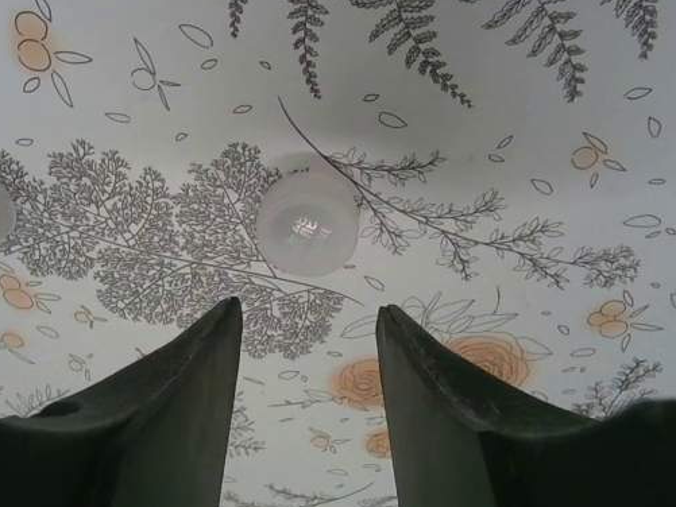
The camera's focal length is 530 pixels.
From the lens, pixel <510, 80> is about 148mm away.
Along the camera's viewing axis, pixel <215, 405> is 112mm out.
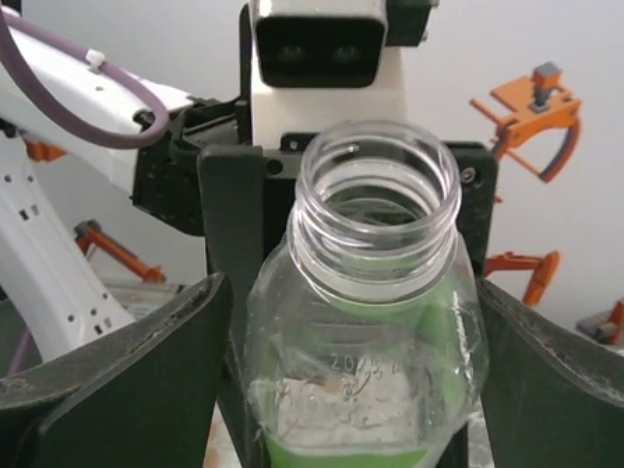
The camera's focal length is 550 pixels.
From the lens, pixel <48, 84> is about 334mm away.
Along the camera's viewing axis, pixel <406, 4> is 166mm out.
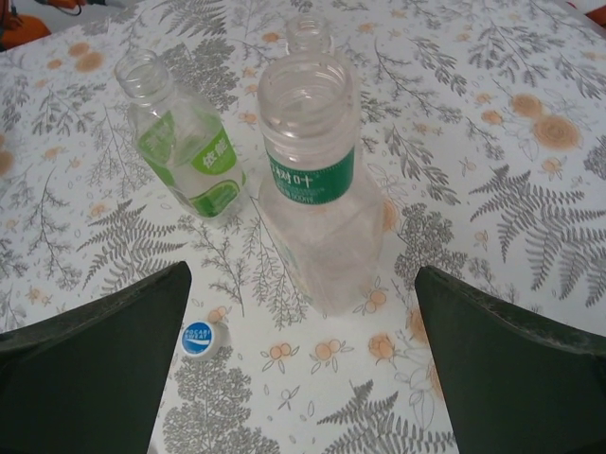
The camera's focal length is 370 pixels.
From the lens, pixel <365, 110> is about 398mm away.
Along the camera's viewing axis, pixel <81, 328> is 83mm out.
